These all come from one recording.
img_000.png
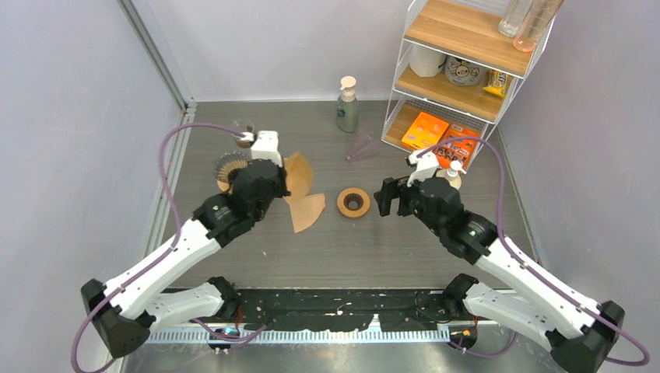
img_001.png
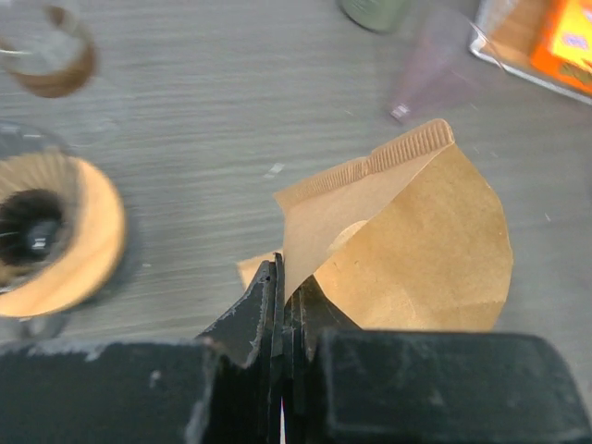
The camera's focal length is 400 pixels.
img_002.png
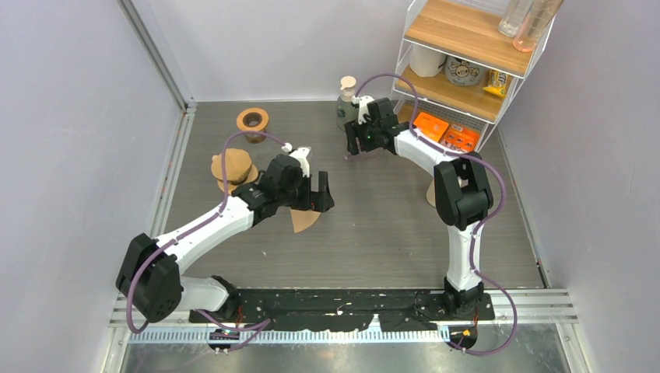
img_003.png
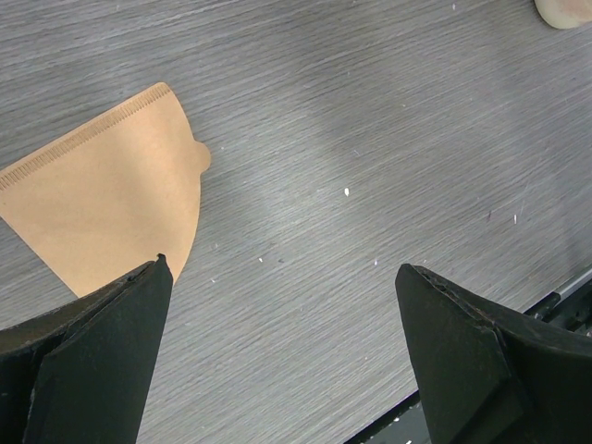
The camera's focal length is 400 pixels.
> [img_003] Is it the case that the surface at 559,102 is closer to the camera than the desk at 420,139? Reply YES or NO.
NO.
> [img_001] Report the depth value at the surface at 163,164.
41.3 cm.
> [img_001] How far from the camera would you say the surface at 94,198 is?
28.8 cm.
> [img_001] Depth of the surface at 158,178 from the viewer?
40.8 cm.
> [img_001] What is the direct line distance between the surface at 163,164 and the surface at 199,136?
4.9 cm.
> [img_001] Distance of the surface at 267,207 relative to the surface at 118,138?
17.3 cm.
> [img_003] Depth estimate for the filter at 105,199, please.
22.9 cm.
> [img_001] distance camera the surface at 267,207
41.3 cm.
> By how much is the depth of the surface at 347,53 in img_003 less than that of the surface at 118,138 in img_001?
13.4 cm.
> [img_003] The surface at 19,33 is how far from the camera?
20.4 cm.
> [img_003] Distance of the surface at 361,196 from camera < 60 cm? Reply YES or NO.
YES.
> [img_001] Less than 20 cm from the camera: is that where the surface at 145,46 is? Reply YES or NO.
NO.
